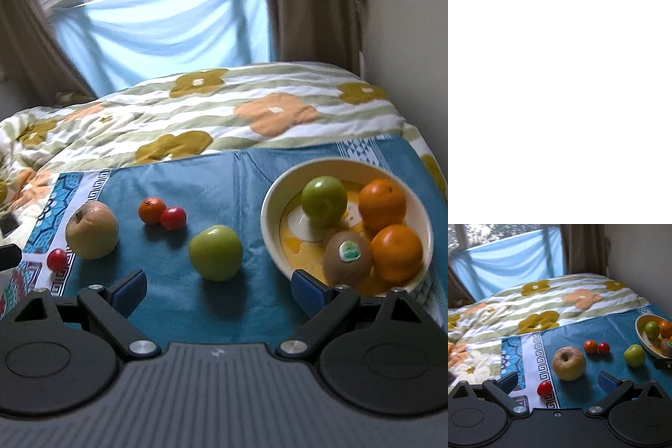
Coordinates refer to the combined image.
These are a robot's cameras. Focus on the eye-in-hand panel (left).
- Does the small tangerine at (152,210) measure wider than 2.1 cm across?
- yes
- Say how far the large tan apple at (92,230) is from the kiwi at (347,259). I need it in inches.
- 10.5 in
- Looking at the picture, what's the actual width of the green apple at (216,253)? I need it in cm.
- 5.2 cm
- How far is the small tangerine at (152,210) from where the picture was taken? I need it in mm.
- 313 mm
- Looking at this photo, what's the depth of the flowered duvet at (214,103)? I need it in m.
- 0.914 m
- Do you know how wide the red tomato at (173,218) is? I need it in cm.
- 3.2 cm
